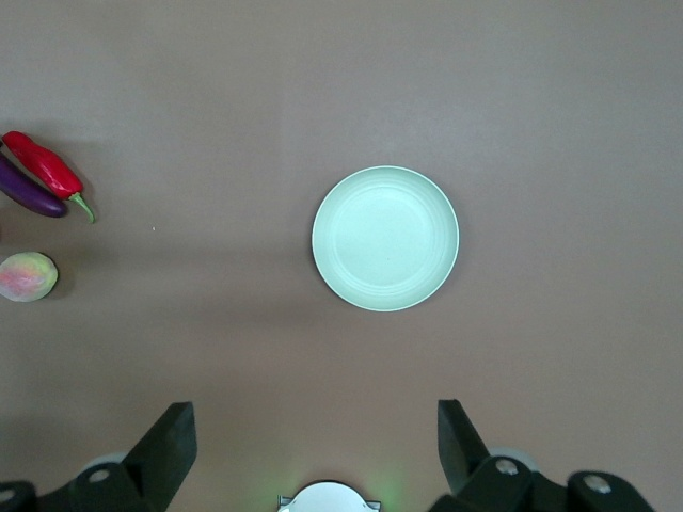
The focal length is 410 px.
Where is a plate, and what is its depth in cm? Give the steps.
Position in the image: (385, 226)
Edges: (312, 238), (458, 238)
Size in pixels = 458 − 312 = 146 px
Real size ≈ 22.5 cm
Depth = focal length × real size / size in pixels = 410 × 22.5 / 146 = 63.2 cm
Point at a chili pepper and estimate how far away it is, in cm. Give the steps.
Position in the image: (36, 157)
Edges: (44, 183), (62, 162)
Size in pixels = √((62 − 44)² + (183 − 162)²) = 28 px
Real size ≈ 4.1 cm
Depth = focal length × real size / size in pixels = 410 × 4.1 / 28 = 60.0 cm
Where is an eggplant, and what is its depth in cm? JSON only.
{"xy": [17, 186], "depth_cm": 61.0}
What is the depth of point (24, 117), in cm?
63.4
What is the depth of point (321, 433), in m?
0.715
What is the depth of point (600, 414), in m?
0.702
